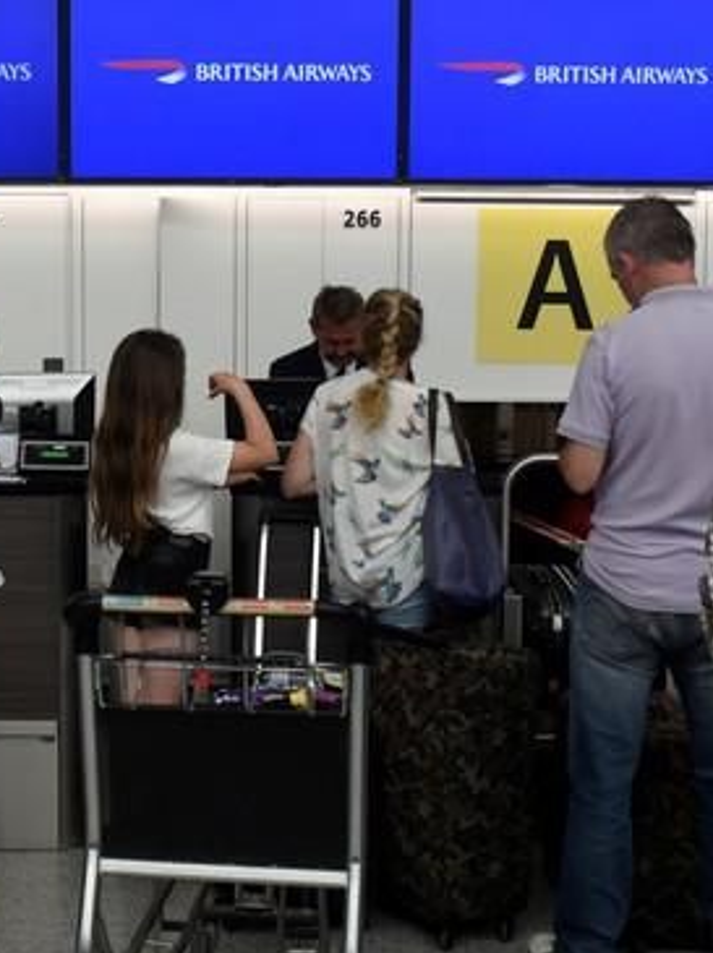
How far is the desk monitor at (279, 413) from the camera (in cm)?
510.5
